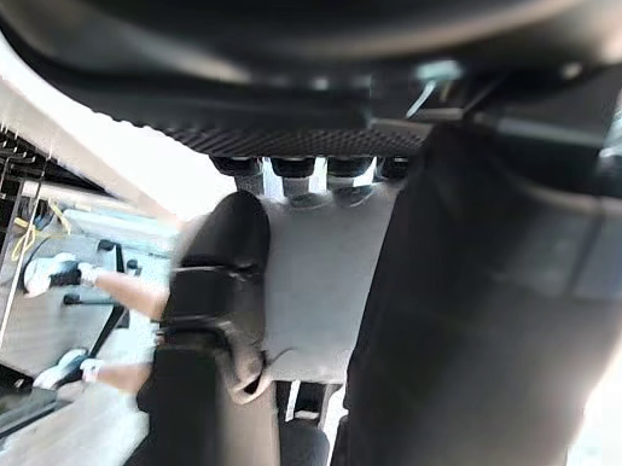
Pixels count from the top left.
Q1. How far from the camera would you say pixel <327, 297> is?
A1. about 3.5 inches

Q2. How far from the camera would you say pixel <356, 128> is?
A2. about 2.5 inches

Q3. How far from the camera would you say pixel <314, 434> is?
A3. about 4.1 inches

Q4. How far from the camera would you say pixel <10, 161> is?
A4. about 20.7 inches

